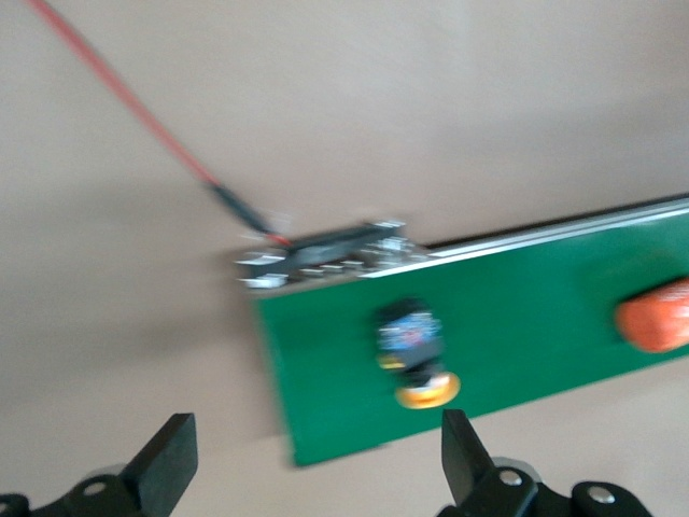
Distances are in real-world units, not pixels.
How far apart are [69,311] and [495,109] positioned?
382 mm

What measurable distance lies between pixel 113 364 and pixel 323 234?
0.668 feet

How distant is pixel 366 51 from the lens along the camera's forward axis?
0.314 meters

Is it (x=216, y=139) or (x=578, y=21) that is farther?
(x=578, y=21)

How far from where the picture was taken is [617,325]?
0.364m

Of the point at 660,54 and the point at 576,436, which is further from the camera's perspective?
the point at 576,436

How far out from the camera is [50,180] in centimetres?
29.1

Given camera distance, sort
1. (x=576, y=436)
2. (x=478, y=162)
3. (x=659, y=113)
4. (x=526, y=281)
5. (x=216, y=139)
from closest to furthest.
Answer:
(x=216, y=139) → (x=526, y=281) → (x=478, y=162) → (x=659, y=113) → (x=576, y=436)

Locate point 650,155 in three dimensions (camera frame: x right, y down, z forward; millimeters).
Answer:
(295, -105, 403)

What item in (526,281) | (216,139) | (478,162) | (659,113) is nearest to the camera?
(216,139)

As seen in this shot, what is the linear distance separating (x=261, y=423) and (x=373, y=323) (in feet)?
0.552

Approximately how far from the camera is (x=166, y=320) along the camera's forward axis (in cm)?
34.0

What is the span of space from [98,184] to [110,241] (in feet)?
0.140

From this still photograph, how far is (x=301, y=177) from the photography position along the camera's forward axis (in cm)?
33.1

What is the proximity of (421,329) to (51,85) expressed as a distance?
30.4 cm

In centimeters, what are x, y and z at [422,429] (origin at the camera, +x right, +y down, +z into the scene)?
(6.2, 13.8, 34.6)

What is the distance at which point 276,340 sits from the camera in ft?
0.970

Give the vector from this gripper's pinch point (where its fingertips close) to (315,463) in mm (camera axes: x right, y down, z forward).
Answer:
(-15, 98, 169)

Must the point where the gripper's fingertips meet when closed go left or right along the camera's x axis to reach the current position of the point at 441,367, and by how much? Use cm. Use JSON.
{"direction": "right", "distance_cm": 8.5}

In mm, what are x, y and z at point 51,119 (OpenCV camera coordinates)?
(-201, -98, 280)

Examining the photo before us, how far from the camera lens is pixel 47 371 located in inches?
12.99

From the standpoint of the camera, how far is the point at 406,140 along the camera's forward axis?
342 millimetres

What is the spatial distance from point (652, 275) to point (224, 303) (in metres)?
0.367

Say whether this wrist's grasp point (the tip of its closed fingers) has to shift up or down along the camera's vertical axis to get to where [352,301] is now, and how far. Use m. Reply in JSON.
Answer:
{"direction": "up", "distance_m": 0.035}

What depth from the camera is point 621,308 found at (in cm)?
35.8

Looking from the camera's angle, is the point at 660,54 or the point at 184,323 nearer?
the point at 184,323

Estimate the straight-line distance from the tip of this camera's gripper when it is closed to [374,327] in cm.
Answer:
14.9
